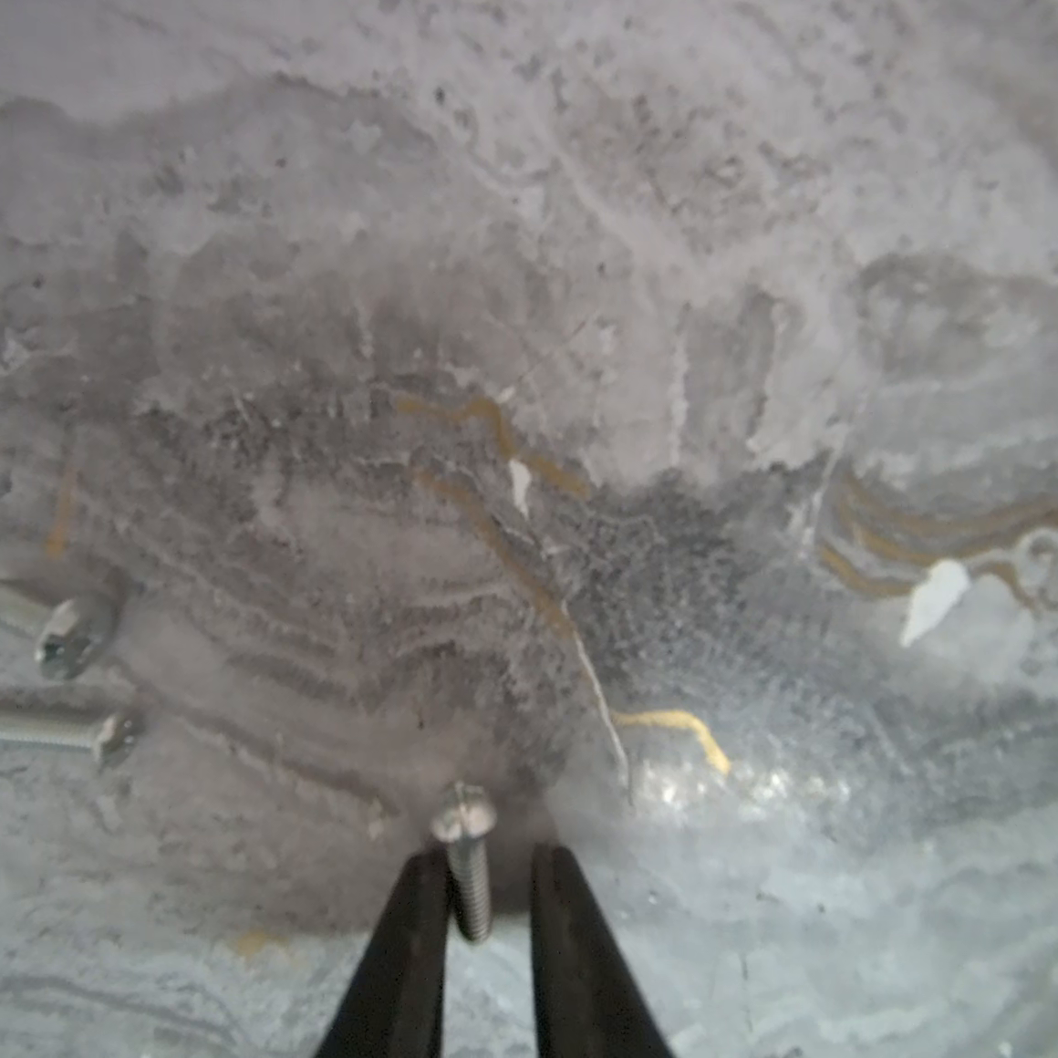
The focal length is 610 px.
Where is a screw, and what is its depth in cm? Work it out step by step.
Position in the image: (464, 816)
Edge pixels: (458, 924), (465, 783)
Size in pixels = √((465 - 458)² + (924 - 783)²) = 141 px
True size ≈ 2.2 cm
Depth = focal length · true size / size in pixels = 610 · 2.2 / 141 = 9.5 cm
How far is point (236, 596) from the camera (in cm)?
8.5
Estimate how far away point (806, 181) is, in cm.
7.5
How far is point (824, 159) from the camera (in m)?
0.07
